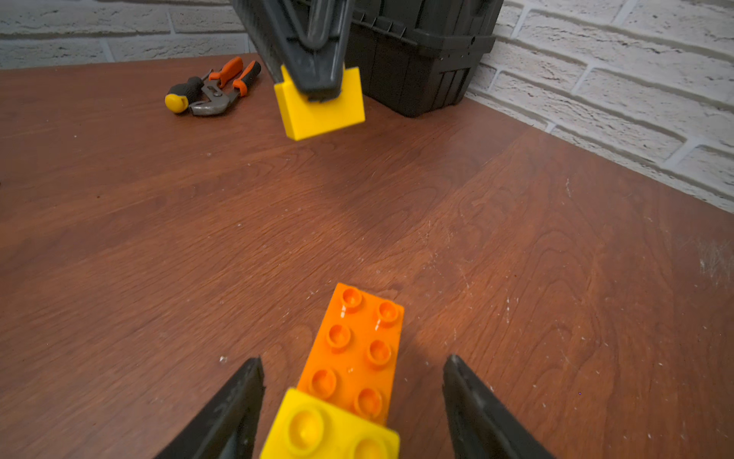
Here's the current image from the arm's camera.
How far does the black toolbox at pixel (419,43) sit to either side of the jaws? A rough figure will do.
right 89 mm
How far ahead of the fingertips, along the approach axis, is the black toolbox? A rough figure will do.
373 mm
Is 7 mm more than the distance from the fingertips to the studded orange brick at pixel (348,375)? Reply YES or NO.
NO
